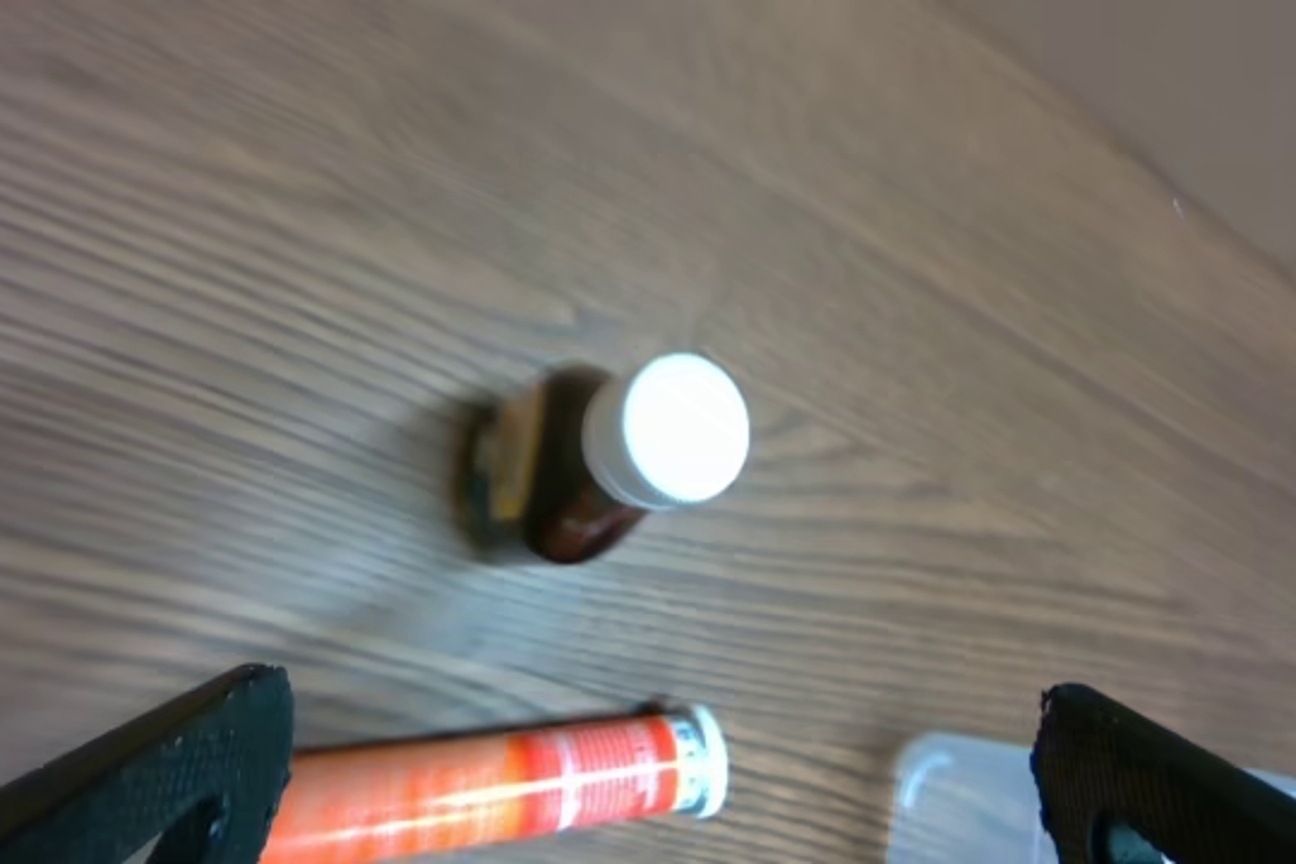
After rotating the image 360 degrees, is the white cap at (666, 421) on the left or right of the orange tube?
A) left
B) right
Answer: B) right
If something were placed exactly halfway between the white cap at (666, 421) and the orange tube, would it appear to the left of the white cap at (666, 421)?
A) no
B) yes
Answer: B) yes
